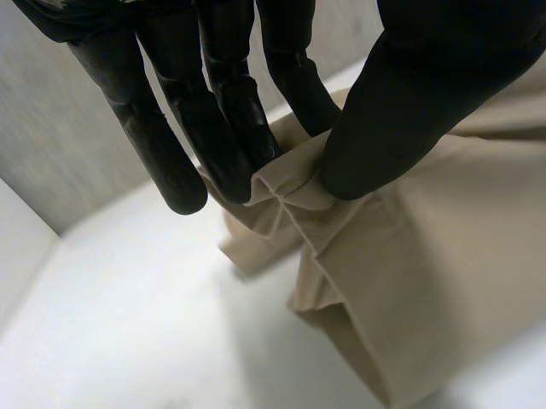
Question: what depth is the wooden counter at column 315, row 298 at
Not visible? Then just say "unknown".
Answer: unknown

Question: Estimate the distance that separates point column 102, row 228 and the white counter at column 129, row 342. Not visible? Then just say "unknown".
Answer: About 36.5 centimetres.

